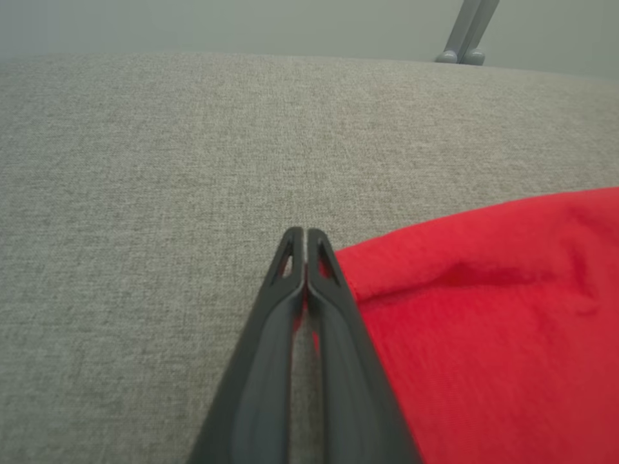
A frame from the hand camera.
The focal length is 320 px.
Q: i need the depth for the spot at pixel column 418, row 84
Measure in m. Just the number.
A: 0.223
Q: Checking: how far is the spot at pixel column 410, row 117 from the spot at pixel column 35, row 98? Measure in m. Just the number.
A: 0.221
Q: Of the two, the spot at pixel column 173, row 355 and the spot at pixel column 3, row 107, which is closest to the camera?
A: spot at pixel column 173, row 355
